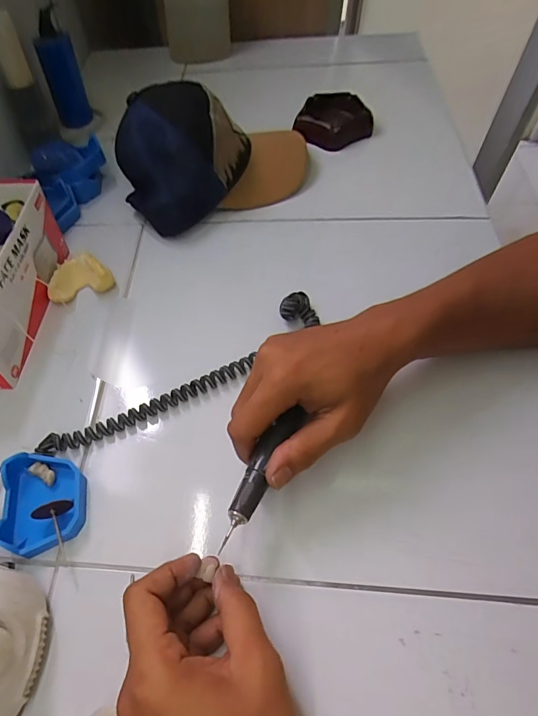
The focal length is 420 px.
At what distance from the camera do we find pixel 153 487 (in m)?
0.331

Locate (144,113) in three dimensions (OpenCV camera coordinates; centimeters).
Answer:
(-14.0, -25.8, 47.7)

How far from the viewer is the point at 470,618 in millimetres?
279

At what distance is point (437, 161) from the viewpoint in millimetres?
1221

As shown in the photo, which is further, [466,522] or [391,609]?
[466,522]

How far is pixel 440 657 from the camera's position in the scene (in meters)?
0.262

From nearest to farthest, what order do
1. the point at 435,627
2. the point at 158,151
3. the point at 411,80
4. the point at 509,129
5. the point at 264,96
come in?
the point at 435,627 → the point at 158,151 → the point at 264,96 → the point at 411,80 → the point at 509,129

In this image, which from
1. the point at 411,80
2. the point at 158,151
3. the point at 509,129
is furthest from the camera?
the point at 509,129

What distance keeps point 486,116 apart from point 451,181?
14.7 centimetres

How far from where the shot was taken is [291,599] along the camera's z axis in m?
0.277

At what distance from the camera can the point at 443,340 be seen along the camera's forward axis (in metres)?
0.354

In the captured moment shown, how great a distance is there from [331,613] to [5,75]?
689 mm

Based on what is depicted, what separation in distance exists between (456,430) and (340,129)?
44.6 centimetres

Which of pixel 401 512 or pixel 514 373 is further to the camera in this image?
pixel 514 373

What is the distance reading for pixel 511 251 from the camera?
0.407 metres

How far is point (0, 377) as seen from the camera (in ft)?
1.170

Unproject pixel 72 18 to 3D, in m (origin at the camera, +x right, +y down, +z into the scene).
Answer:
(-0.358, -0.592, 0.790)

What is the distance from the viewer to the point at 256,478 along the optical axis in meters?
0.283

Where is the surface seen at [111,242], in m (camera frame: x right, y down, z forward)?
(-0.198, -0.138, 0.518)

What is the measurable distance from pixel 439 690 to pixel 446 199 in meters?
1.289

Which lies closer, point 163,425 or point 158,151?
point 163,425

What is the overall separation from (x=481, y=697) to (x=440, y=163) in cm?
122.7

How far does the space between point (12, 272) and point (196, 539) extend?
11.54 inches
